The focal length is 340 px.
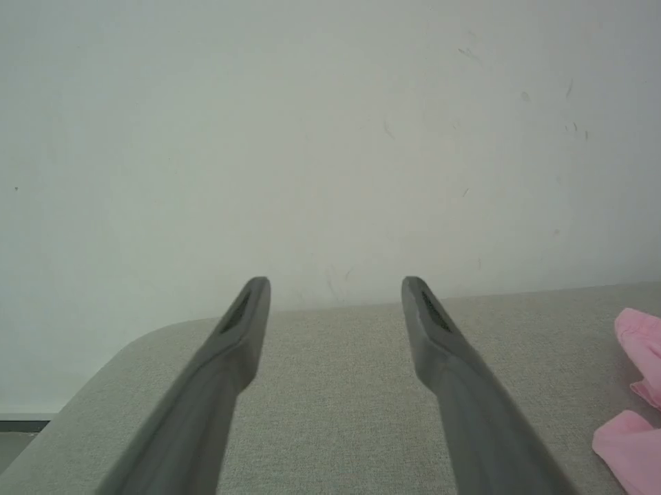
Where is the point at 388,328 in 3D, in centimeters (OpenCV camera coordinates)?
(7.0, 9.8, 40.4)

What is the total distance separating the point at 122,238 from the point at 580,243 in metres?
0.776

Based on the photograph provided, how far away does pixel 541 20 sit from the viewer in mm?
411

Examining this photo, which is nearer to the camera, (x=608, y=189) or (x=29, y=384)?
(x=608, y=189)

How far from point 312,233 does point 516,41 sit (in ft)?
1.319

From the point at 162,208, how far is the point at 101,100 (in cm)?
18.0

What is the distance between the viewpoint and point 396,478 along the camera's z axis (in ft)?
0.760

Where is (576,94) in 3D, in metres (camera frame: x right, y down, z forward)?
(0.347, -0.217, 0.444)

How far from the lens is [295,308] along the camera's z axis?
0.635 m

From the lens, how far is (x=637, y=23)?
1.321ft

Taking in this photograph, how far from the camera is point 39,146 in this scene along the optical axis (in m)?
0.537

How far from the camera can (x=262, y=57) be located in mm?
459

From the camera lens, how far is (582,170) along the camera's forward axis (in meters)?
0.485

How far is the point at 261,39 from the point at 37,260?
56.6 centimetres

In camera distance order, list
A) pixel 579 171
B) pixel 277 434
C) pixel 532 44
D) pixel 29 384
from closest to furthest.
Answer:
1. pixel 277 434
2. pixel 532 44
3. pixel 579 171
4. pixel 29 384

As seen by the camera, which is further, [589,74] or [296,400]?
[589,74]

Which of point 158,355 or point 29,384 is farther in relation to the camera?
point 29,384

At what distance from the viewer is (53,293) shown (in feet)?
2.150

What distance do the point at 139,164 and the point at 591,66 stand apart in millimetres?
679

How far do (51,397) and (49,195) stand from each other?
1.668 feet

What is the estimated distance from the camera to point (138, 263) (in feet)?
2.019

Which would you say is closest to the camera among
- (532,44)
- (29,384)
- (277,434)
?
(277,434)

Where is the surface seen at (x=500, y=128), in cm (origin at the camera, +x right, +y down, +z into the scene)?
(24.6, -17.3, 47.0)
